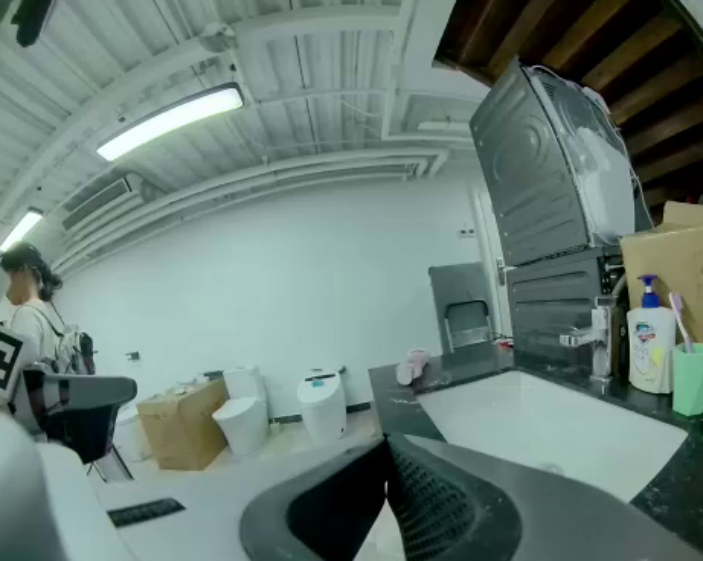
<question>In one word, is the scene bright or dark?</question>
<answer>Bright</answer>
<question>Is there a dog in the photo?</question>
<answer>No, there is no dog in the photo.</answer>
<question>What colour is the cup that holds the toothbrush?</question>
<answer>The cup is light green.</answer>
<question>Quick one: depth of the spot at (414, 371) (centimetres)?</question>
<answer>About 55cm</answer>
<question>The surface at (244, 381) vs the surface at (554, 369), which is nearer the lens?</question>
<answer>The surface at (554, 369)</answer>
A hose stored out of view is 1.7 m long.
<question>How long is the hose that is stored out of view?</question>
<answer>The hose is 1.7 m long.</answer>
